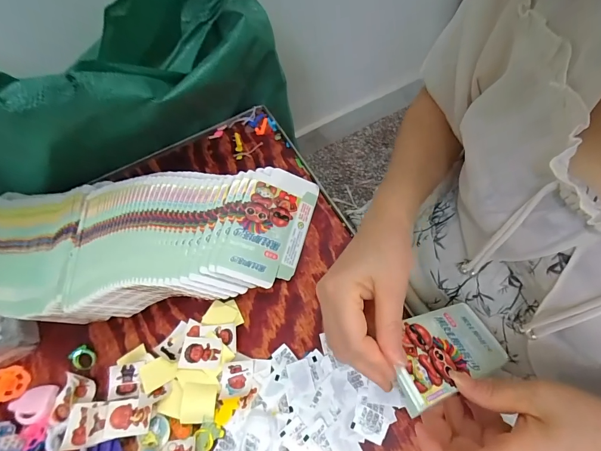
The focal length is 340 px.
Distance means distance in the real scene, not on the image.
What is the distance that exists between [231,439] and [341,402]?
0.110 m

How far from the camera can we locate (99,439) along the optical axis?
12.99 inches

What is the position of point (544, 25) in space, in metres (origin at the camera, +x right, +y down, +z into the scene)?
(0.152, -0.124, 0.196)

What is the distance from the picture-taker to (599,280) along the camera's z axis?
0.664 feet

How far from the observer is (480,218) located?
0.276 meters

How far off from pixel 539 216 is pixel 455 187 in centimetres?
16.3

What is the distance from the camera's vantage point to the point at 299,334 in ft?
1.193

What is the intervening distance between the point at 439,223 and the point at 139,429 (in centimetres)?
37.3

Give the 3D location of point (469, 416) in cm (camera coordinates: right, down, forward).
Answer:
(13.3, 14.9, 25.4)

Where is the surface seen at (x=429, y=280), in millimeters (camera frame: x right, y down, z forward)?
(155, 66, 390)

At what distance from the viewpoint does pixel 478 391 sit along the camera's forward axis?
244 mm

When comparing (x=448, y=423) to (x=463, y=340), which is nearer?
(x=448, y=423)

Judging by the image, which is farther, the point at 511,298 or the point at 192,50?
the point at 192,50

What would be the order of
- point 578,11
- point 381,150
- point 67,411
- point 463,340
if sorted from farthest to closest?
point 381,150 > point 67,411 > point 463,340 > point 578,11

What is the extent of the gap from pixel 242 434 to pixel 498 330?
0.270 metres

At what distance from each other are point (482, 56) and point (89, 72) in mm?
334

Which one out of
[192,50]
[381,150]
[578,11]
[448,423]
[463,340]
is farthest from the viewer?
[381,150]

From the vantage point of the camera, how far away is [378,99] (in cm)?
116.7

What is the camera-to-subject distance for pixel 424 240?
0.409 m

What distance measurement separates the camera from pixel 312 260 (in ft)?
1.310

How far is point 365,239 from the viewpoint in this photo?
0.930ft

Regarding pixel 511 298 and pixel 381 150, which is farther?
pixel 381 150

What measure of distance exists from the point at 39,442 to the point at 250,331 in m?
0.213
